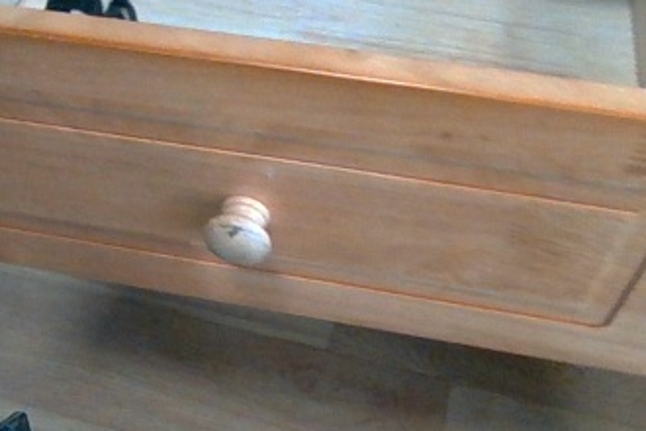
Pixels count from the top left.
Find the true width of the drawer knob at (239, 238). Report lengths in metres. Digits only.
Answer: 0.022
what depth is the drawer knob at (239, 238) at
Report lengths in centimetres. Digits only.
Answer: 28.2
